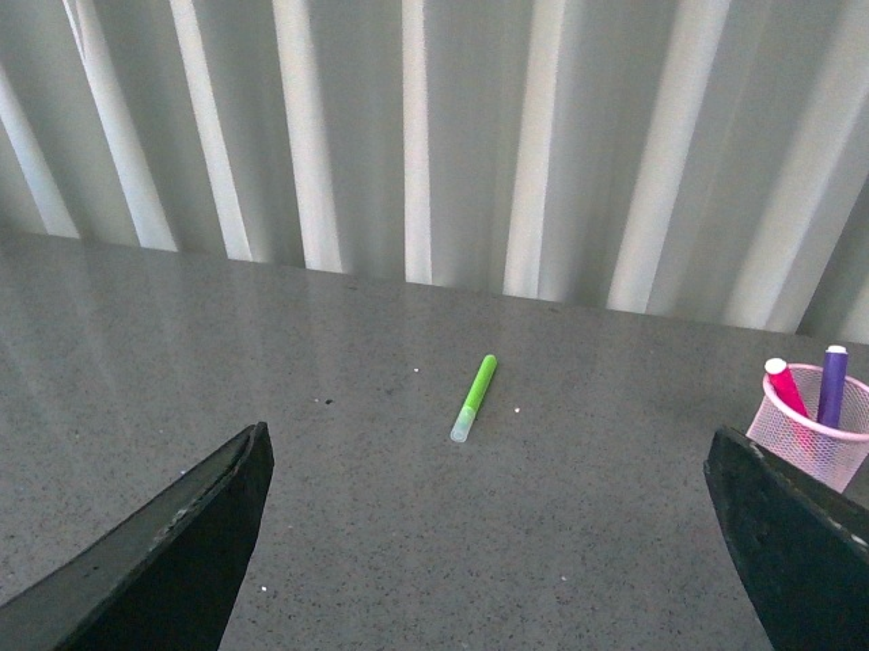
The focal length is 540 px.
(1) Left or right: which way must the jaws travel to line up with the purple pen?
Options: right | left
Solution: right
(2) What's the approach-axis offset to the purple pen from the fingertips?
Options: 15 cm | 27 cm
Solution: 27 cm
